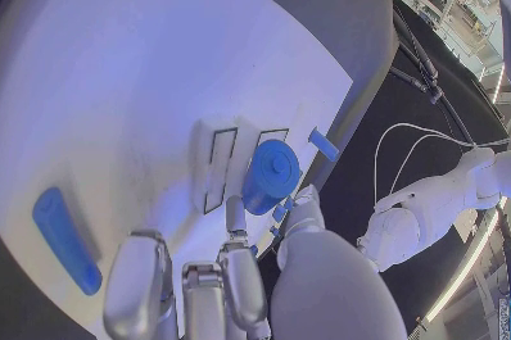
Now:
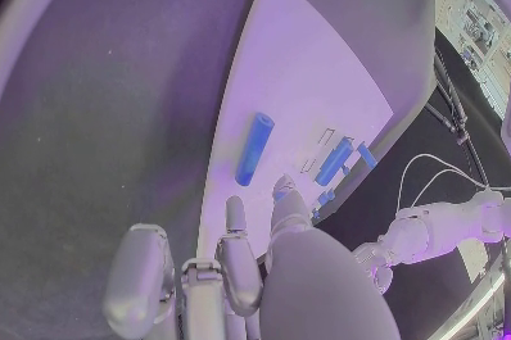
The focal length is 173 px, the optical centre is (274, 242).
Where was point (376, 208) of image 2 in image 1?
[352, 196]
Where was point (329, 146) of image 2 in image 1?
[244, 161]
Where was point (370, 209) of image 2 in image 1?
[346, 199]
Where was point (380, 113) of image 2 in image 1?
[333, 85]
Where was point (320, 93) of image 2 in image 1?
[169, 81]
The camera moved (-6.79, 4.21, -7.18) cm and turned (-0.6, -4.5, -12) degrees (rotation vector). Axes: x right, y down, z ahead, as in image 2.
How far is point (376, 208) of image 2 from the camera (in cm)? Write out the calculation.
Same point in image 1: (352, 196)
Lens distortion: too large to triangulate
Depth by eye ≈ 74.0 cm
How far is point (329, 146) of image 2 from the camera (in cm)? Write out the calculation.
Same point in image 1: (244, 161)
Lens distortion: too large to triangulate
Depth by eye ≈ 19.0 cm
